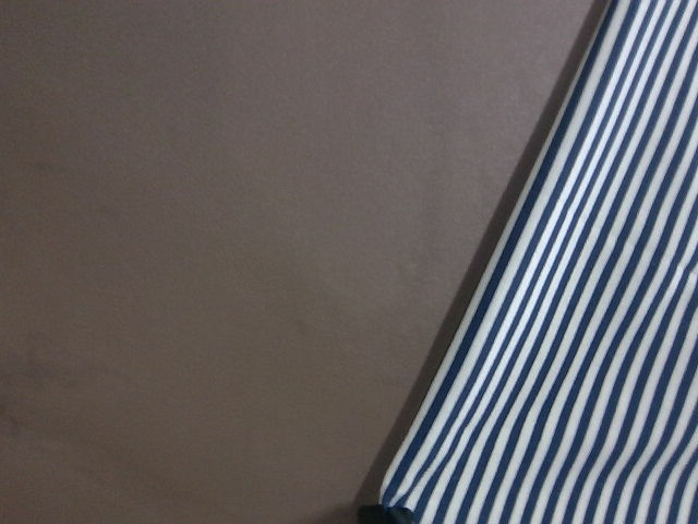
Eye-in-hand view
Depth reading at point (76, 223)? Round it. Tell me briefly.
Its depth is about 14 centimetres.
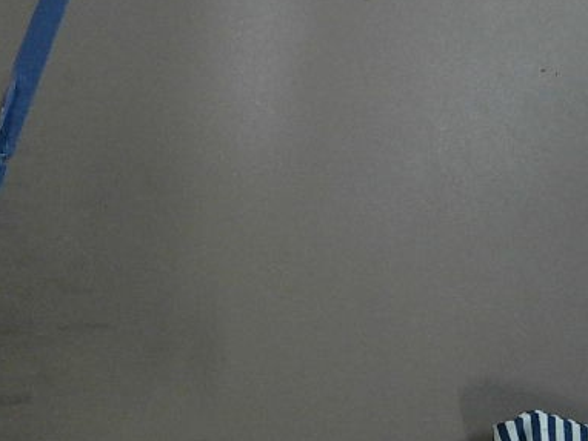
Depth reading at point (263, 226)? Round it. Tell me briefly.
Its depth is about 27 centimetres.
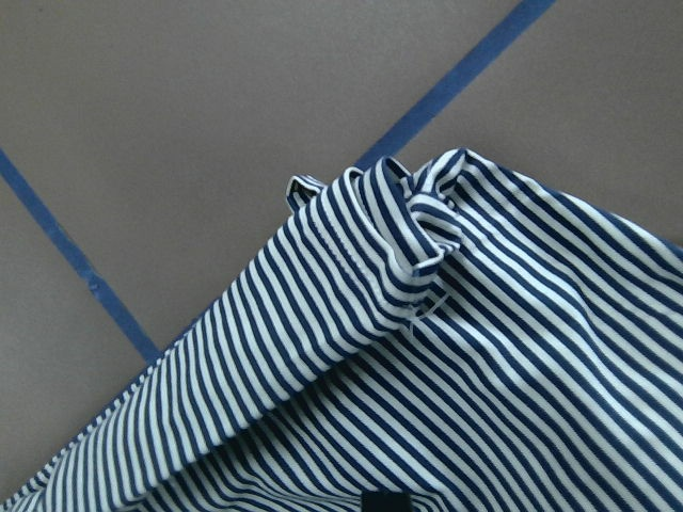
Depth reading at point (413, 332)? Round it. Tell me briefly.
Its depth is about 19 centimetres.
